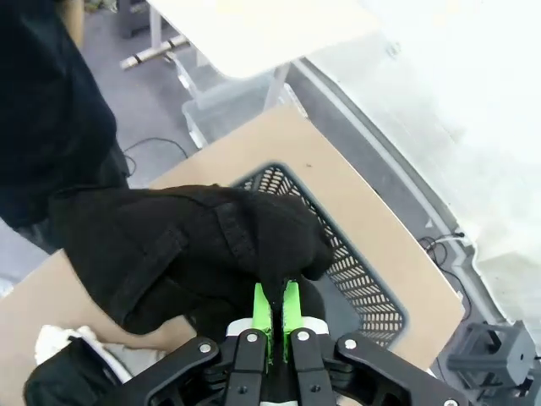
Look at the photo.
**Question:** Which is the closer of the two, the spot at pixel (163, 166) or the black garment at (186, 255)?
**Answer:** The black garment at (186, 255).

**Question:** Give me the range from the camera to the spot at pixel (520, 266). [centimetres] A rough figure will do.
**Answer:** 124 cm.

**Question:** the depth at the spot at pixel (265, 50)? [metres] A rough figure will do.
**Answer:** 0.67 m.

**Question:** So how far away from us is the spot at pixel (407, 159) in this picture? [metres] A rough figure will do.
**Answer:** 1.66 m.

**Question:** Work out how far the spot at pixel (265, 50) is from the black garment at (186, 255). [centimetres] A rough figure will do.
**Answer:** 66 cm.

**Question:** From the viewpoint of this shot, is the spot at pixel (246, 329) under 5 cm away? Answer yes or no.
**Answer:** No.

